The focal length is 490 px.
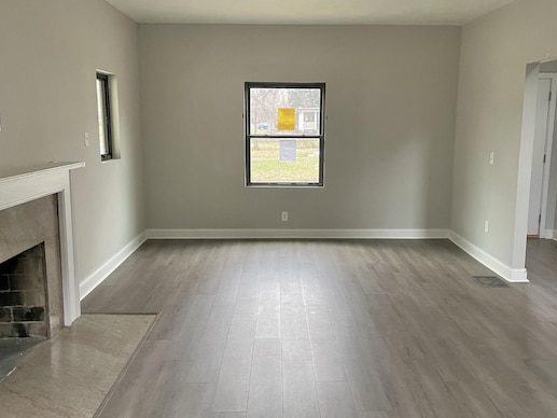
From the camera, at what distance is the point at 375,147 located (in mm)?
6126

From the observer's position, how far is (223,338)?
342 cm

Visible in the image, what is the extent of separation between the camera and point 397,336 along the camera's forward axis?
3454mm

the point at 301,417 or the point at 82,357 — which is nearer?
the point at 301,417

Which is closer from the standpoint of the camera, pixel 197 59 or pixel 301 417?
pixel 301 417

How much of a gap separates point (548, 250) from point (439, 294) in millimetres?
2293

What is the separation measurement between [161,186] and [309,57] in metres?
2.46

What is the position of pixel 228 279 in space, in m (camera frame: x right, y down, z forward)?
(-0.47, 0.68, 4.70)

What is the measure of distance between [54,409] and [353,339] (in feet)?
6.18

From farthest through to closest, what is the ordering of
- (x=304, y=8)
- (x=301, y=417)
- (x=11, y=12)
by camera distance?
1. (x=304, y=8)
2. (x=11, y=12)
3. (x=301, y=417)

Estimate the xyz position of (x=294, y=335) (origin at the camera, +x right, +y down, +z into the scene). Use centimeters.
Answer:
(12, 90, 348)

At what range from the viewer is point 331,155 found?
6145 mm

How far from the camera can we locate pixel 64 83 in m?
3.85

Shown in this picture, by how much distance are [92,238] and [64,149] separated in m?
0.97

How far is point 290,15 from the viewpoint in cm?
532

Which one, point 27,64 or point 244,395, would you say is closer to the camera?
point 244,395

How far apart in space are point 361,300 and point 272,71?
10.4 feet

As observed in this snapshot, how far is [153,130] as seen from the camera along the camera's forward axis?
6.08m

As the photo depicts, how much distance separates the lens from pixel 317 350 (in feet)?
10.7

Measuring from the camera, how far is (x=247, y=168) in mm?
6238

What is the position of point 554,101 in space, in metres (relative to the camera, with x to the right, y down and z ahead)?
(3.44, -1.34, 5.95)

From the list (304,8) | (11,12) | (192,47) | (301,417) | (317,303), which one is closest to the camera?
(301,417)

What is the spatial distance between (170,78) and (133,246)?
6.81ft
